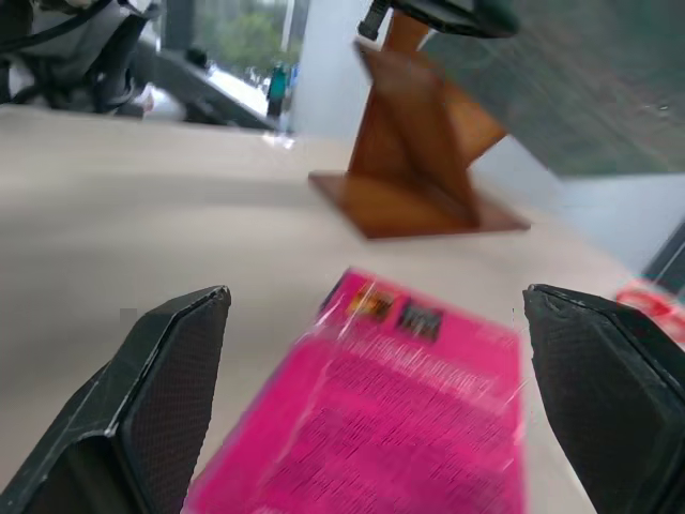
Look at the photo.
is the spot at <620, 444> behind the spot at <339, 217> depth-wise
no
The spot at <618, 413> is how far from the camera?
about 0.067 metres
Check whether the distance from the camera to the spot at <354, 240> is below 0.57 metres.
yes
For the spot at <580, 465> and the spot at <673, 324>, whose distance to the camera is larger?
the spot at <673, 324>
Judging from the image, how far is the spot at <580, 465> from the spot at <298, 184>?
about 0.503 metres
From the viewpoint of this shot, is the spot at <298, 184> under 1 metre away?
yes
